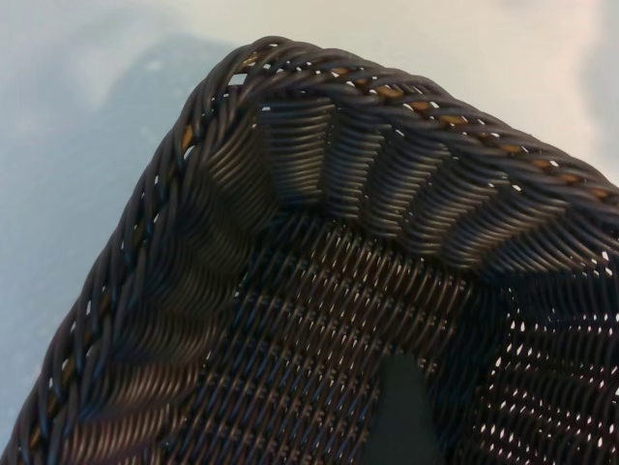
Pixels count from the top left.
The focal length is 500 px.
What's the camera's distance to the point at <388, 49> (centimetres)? Its depth is about 31.7 cm.
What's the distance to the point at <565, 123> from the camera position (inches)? Looks like 12.8 in.
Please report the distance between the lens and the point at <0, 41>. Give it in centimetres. I'd say 28.9 cm.
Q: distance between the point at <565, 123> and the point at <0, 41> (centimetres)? roughly 34.6 cm
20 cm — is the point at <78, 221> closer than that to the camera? no
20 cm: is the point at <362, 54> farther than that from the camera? yes
